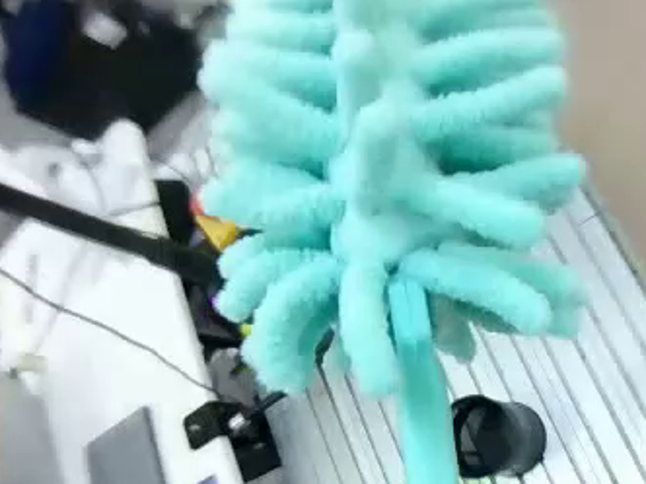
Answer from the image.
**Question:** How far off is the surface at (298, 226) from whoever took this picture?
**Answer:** 152 mm

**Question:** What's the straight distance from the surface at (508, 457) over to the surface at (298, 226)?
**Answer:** 545 mm

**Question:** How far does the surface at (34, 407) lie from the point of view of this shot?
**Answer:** 993 mm

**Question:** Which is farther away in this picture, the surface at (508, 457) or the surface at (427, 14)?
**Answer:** The surface at (508, 457)

